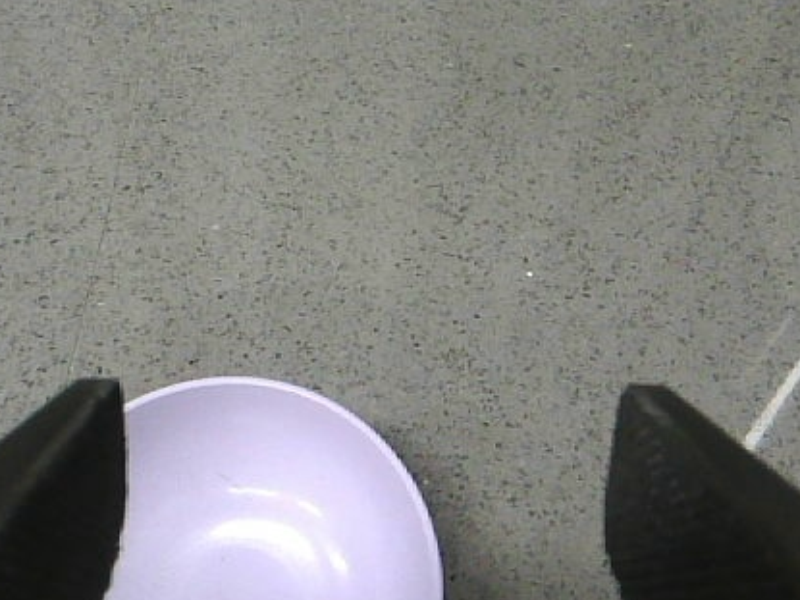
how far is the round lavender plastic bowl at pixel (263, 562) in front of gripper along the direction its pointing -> Something like 17 centimeters.
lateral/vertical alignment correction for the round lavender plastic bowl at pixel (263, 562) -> I'd say 4 centimeters left and 16 centimeters down.
